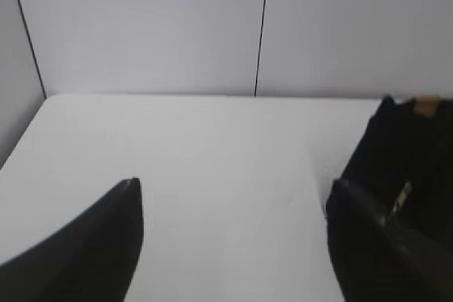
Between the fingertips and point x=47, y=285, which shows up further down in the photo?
point x=47, y=285
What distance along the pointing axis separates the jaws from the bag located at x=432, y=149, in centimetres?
20.7 centimetres
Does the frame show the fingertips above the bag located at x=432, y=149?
no
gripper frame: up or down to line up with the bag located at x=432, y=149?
down
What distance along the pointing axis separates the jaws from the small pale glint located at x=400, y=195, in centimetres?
21.5 centimetres
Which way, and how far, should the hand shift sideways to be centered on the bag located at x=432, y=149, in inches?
right: 7.2 inches
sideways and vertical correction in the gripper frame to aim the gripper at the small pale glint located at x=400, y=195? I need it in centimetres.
right: 16.7 centimetres / down: 14.2 centimetres
